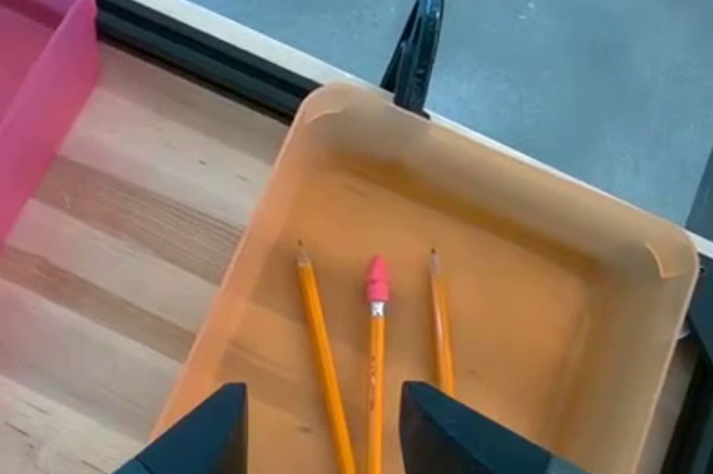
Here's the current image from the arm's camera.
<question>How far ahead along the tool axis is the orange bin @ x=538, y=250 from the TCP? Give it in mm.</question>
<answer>Approx. 212 mm.</answer>
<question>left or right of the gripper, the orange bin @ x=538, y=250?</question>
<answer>Right, that's it.</answer>
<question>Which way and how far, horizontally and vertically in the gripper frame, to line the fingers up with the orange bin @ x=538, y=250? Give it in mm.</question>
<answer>You'd move 130 mm right and 28 mm down.</answer>
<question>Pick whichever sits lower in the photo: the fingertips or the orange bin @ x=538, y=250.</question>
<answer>In the photo, the fingertips appear lower than the orange bin @ x=538, y=250.</answer>
